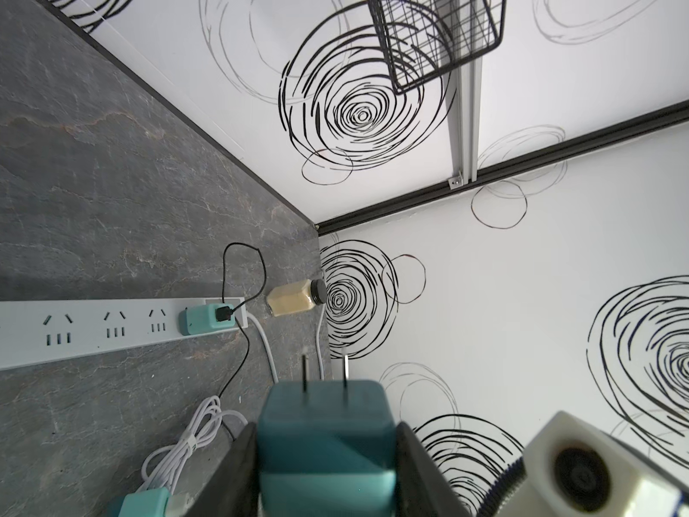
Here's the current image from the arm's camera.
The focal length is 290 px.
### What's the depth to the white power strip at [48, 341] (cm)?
20.1

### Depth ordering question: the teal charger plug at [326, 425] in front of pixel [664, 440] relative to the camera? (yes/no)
yes

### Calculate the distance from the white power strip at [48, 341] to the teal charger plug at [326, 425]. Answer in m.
0.251

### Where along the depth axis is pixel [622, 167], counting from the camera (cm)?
67.1

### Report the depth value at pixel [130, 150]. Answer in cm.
33.4

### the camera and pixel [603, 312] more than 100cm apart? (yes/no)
no

